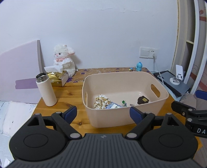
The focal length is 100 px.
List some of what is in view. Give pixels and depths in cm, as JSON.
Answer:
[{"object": "white plush lamb", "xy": [64, 59], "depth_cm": 57.8}, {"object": "white flask", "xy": [46, 89], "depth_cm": 35.6}, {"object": "beige bin", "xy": [124, 116], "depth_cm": 27.5}]

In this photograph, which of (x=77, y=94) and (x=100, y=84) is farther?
(x=77, y=94)

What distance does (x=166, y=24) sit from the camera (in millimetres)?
559

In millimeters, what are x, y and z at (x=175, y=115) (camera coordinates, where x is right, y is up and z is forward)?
(330, -144, 336)

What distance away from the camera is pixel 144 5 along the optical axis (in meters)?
0.49

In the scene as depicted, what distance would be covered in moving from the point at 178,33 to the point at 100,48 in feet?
2.43

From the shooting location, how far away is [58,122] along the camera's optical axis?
75mm

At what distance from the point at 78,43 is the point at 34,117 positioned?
0.66 metres

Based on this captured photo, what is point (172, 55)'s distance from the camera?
2.380 ft

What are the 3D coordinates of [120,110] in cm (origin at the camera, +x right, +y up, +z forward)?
(4.5, -7.2, 25.3)

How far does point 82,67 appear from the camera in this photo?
746mm

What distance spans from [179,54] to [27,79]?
4.587 feet

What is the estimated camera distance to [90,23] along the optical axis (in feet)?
1.85

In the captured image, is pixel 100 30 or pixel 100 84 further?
pixel 100 30

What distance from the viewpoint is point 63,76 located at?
548 millimetres

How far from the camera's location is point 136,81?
1.479ft

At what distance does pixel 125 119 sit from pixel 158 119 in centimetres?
21.5

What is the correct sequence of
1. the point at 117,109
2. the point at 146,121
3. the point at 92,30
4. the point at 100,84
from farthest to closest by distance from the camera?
the point at 92,30 → the point at 100,84 → the point at 117,109 → the point at 146,121
